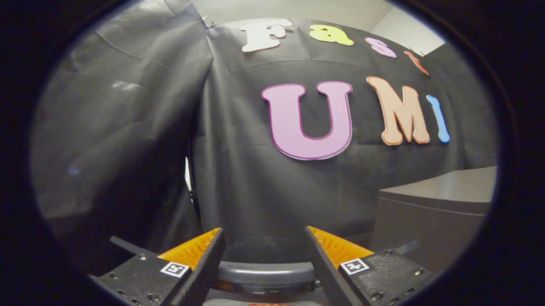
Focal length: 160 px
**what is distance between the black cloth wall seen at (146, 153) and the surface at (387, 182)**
27.2 inches

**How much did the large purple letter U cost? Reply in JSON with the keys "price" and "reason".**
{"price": null, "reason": "The photo doesn't show what the letter cost, so I can't tell."}

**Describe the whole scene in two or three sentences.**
A fisheye view shows a gripper with two dark fingers and orange inner parts at the bottom, each with a small black-and-white marker. Behind it hangs a dark, wrinkled backdrop with colourful letters on it, and a dark grey box-like surface stands on the right.

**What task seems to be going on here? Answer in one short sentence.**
No clear task is under way; the open, empty gripper is just facing a dark backdrop with letters on it.

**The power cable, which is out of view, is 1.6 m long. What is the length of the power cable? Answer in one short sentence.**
The power cable is 1.6 m long.

